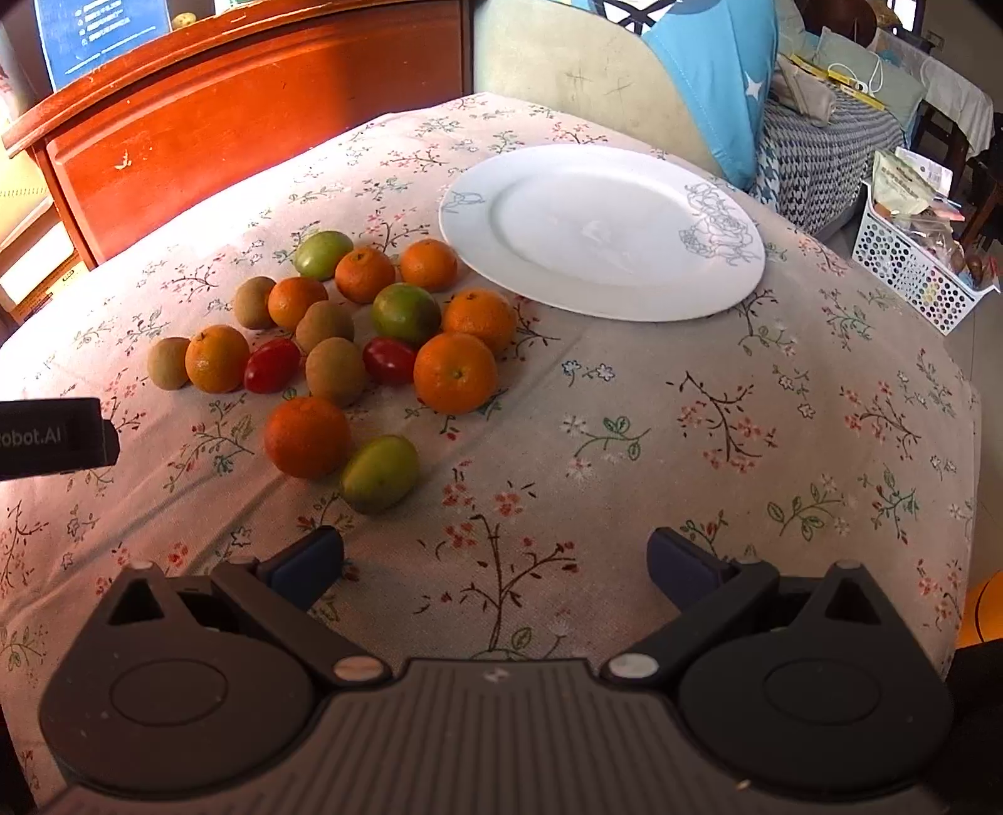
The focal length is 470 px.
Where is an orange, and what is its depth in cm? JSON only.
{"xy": [306, 436], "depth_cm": 15.8}
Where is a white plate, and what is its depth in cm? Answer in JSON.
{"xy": [602, 231], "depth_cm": 26.3}
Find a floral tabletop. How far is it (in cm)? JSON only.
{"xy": [751, 439], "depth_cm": 18.4}
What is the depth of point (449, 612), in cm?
14.3
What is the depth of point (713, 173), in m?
0.32
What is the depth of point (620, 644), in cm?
13.5
